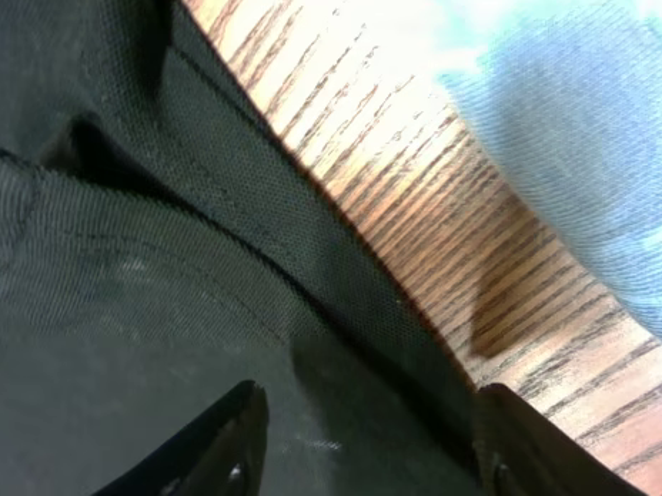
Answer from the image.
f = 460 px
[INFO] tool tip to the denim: 7.4 cm
